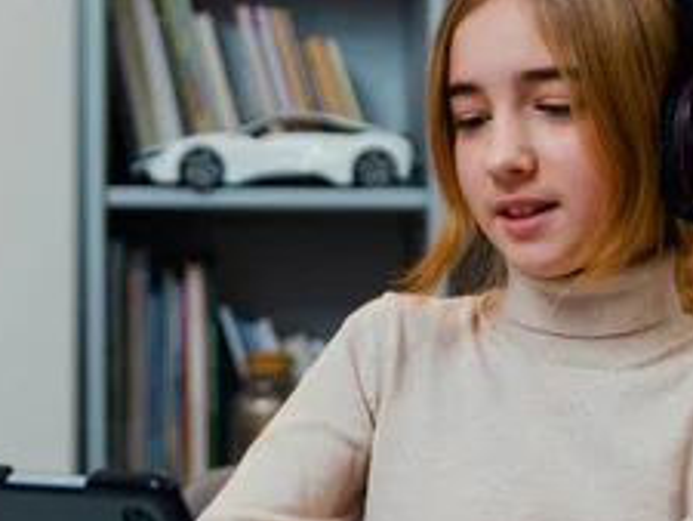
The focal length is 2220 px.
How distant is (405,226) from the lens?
294cm

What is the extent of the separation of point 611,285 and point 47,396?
1.25m

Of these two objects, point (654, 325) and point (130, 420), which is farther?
point (130, 420)

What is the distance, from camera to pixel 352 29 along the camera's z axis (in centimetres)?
296

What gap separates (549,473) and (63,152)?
1.27m

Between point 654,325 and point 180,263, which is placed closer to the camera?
point 654,325

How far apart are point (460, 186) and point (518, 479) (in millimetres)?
195

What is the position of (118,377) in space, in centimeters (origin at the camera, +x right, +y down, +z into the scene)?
(-28, 14, 271)

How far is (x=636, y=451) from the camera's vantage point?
1.41m

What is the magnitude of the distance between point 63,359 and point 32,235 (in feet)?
0.48

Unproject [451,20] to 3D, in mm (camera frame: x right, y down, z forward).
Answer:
(68, -157, 1451)

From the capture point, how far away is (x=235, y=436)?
2757 millimetres

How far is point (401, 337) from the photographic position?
1526 mm

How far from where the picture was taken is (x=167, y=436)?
2713 mm

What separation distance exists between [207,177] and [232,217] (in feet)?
0.93

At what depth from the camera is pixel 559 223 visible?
1397 mm

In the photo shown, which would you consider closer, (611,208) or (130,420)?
(611,208)

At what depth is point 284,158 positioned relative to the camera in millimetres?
2681

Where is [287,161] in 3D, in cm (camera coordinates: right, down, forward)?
(-7, -12, 268)

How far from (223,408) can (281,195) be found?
0.32m

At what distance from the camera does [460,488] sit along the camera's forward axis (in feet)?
4.76
